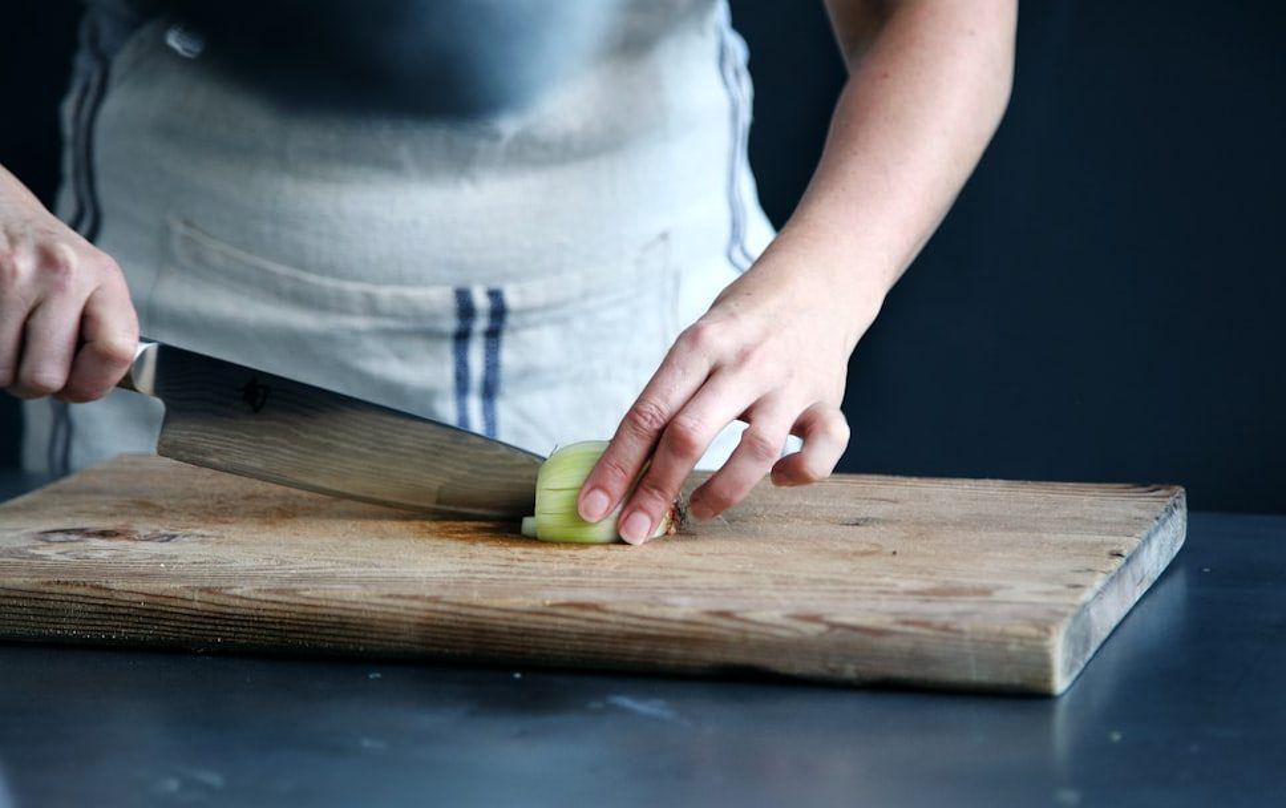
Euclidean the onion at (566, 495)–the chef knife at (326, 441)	0.136 meters
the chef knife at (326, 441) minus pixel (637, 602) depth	0.185 meters
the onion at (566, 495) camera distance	1.134 meters
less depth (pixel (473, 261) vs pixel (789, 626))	Pixel (789, 626)
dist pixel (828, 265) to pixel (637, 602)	0.268 meters
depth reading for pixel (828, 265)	1.213 meters
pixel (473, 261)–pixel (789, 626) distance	0.436 meters
